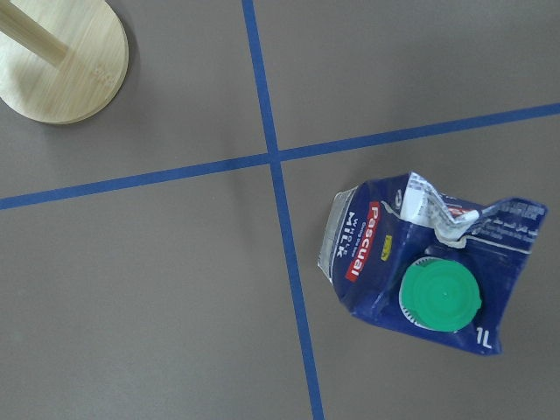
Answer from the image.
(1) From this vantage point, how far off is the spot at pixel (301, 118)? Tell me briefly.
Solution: 37.5 centimeters, roughly.
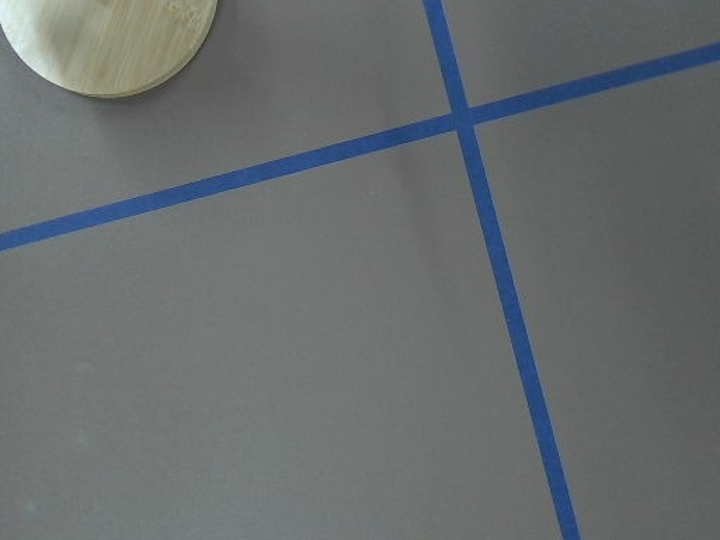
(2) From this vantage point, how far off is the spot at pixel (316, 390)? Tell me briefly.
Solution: 38.1 centimeters, roughly.
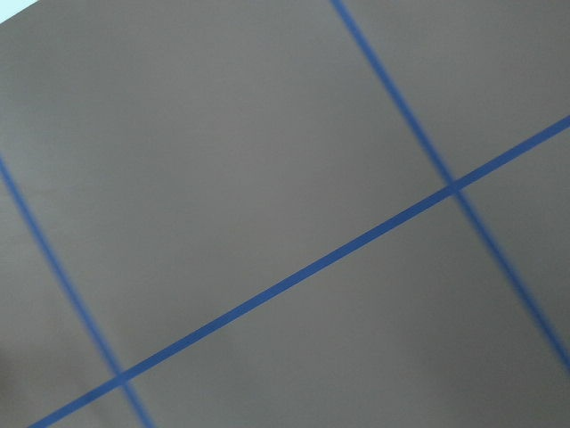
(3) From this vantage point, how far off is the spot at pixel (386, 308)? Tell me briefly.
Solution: 42.0 centimeters, roughly.
